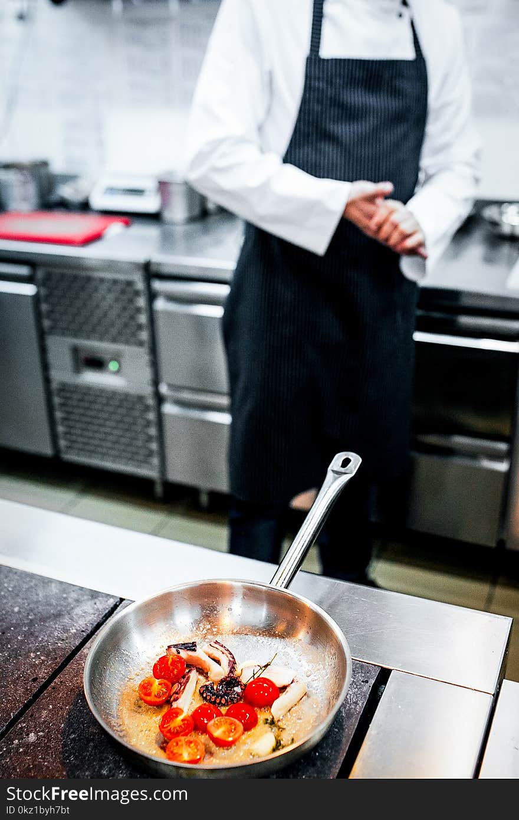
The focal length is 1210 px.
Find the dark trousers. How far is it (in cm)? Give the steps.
Position in the image: (332, 538)
Opposite edges: (230, 529), (370, 537)
Apparent size = sqrt((370 - 230)**2 + (537 - 529)**2) = 140 px
Actual size ~ 32.2 cm
Distance = focal length * actual size / apparent size = 1210 * 32.2 / 140 = 278.3 cm
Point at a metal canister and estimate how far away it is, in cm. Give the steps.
Position in the image: (178, 200)
Opposite edges: (163, 174), (191, 219)
Apparent size = sqrt((191 - 163)**2 + (219 - 174)**2) = 53 px
Actual size ~ 14.6 cm
Distance = focal length * actual size / apparent size = 1210 * 14.6 / 53 = 333.3 cm
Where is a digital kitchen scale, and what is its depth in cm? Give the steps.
Position in the image: (125, 193)
Opposite edges: (90, 193), (160, 194)
Apparent size = sqrt((160 - 90)**2 + (194 - 193)**2) = 70 px
Actual size ~ 20.3 cm
Distance = focal length * actual size / apparent size = 1210 * 20.3 / 70 = 350.9 cm
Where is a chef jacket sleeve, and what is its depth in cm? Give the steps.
Position in the image: (447, 156)
Opposite edges: (420, 279), (457, 10)
Apparent size = sqrt((457 - 420)**2 + (279 - 10)**2) = 272 px
Actual size ~ 57.6 cm
Distance = focal length * actual size / apparent size = 1210 * 57.6 / 272 = 256.2 cm
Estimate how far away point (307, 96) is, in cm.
240.0
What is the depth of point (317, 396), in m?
2.618
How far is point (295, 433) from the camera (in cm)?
263.5
